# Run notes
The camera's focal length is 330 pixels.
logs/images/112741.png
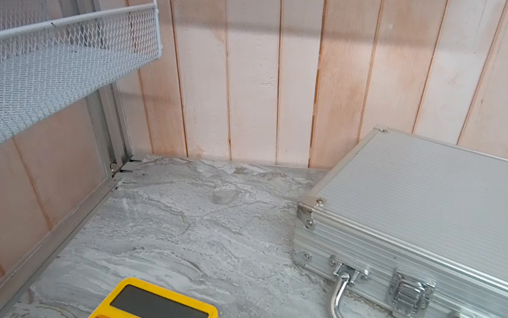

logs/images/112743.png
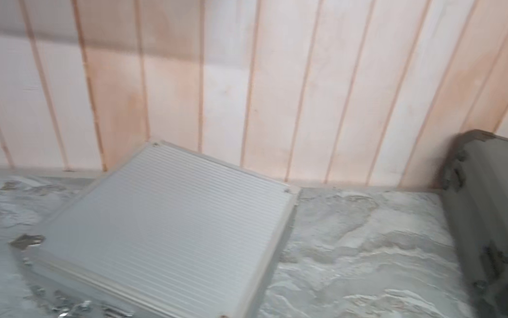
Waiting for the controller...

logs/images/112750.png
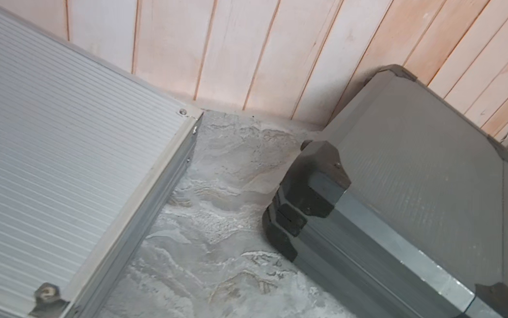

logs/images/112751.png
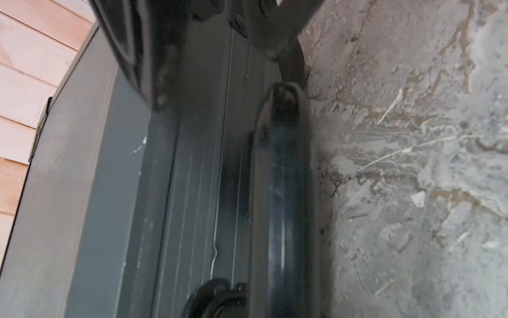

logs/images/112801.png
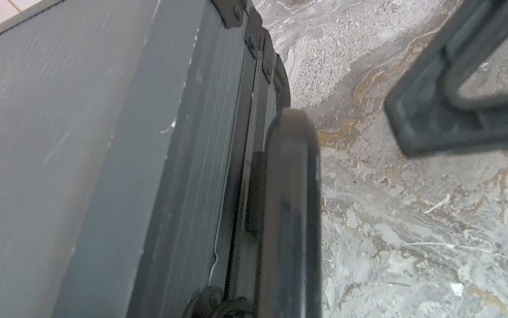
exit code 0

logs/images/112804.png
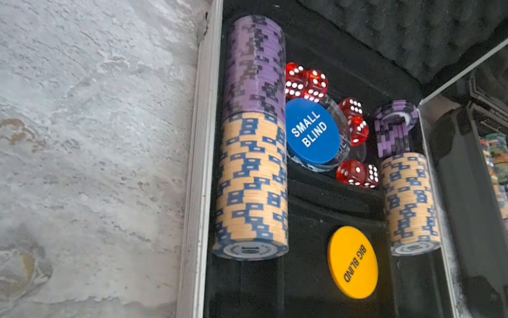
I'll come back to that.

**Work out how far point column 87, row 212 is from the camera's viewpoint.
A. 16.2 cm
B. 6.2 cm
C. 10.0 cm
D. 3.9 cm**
A

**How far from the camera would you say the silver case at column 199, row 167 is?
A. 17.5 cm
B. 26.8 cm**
A

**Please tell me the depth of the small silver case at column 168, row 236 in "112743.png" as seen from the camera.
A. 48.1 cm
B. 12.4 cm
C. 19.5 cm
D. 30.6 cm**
D

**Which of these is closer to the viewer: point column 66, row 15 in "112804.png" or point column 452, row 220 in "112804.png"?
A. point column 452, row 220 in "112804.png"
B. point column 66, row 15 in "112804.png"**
B

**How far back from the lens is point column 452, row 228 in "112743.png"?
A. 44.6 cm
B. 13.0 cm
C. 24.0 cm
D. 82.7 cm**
A

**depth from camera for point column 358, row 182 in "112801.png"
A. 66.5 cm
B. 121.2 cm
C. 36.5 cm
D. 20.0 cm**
D

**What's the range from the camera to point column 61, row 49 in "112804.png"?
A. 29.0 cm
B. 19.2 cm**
B

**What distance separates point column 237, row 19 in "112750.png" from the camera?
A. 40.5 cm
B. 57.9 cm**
A

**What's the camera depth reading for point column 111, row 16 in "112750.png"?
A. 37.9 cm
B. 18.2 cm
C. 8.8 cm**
A

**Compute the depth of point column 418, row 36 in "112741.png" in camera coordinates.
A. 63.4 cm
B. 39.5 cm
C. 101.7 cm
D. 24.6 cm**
B

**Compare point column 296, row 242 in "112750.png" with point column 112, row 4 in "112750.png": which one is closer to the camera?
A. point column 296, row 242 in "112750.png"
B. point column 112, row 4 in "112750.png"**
A

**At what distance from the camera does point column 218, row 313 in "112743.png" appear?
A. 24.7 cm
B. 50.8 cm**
A

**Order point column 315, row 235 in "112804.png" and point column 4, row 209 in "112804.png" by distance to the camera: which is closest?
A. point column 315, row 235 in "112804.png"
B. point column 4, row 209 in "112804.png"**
B

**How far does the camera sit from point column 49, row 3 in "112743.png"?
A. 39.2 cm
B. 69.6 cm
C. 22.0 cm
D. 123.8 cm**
A

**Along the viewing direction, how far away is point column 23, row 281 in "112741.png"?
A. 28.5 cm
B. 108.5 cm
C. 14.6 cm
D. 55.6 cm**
A

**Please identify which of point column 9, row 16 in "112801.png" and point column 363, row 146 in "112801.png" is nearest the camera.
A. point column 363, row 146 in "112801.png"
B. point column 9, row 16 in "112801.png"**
A

